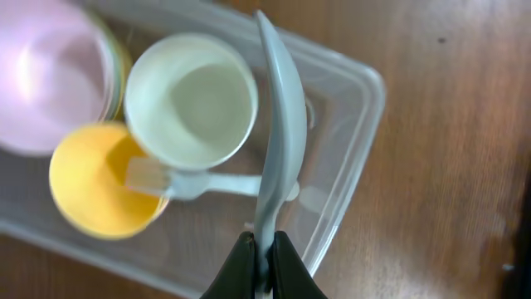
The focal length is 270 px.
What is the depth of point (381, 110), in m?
0.261
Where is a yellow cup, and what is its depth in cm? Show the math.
Location: (98, 180)
Opposite edges: (76, 131), (128, 237)
Apparent size = sqrt((128 - 76)^2 + (237 - 131)^2) = 118 px
True size ≈ 7.7 cm
Depth = focal length * true size / apparent size = 270 * 7.7 / 118 = 17.6 cm
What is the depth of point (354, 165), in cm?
26.9
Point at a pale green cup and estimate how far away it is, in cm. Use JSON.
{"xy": [190, 99], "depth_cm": 18.6}
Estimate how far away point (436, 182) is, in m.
0.268
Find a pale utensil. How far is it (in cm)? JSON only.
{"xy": [279, 124], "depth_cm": 8.7}
